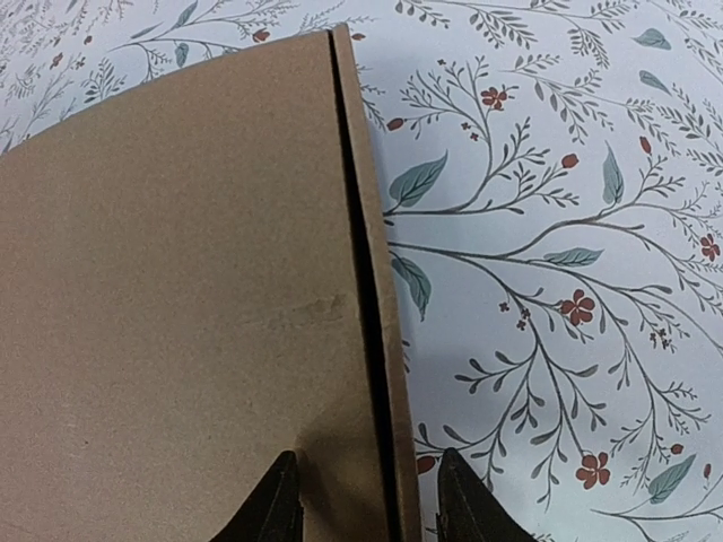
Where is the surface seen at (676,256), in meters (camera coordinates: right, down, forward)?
(0.152, -0.006, 0.145)

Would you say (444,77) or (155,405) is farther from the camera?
(444,77)

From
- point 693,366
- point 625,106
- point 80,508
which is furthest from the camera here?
point 625,106

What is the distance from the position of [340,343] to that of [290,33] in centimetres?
18.0

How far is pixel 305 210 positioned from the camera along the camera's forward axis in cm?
11.1

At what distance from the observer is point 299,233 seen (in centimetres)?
11.0

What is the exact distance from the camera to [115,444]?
0.105 m

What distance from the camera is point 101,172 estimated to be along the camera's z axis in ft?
0.404

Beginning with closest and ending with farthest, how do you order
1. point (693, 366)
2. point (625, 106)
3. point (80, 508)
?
point (80, 508)
point (693, 366)
point (625, 106)

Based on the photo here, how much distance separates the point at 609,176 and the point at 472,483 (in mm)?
155

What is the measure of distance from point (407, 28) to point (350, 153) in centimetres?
11.6

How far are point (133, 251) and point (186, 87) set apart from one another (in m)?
0.066

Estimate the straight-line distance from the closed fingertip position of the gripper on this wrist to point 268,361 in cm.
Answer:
4.0

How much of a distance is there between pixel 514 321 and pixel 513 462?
2.42 inches

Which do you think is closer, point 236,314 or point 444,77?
point 236,314

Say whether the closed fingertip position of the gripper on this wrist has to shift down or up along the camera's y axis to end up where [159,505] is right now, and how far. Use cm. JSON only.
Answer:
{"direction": "down", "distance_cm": 2.7}

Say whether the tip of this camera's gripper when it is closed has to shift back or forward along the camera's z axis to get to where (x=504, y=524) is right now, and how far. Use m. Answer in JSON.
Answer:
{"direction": "back", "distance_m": 0.035}

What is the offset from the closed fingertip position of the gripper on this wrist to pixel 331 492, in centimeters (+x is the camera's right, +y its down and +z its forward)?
(-1.0, 1.0, 0.3)

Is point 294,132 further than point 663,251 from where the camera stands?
No

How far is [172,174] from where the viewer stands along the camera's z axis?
0.390ft

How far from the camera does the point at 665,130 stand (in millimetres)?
154

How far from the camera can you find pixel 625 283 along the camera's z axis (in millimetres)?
147

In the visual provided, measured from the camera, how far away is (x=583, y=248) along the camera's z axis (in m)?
0.152

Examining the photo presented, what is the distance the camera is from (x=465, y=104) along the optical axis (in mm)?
169

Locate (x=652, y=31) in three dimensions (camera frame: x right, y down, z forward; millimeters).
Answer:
(184, -151, 164)

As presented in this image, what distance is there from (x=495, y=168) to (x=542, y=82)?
5.9 cm

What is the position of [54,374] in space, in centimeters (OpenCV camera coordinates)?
(-11.9, 4.1, 11.2)
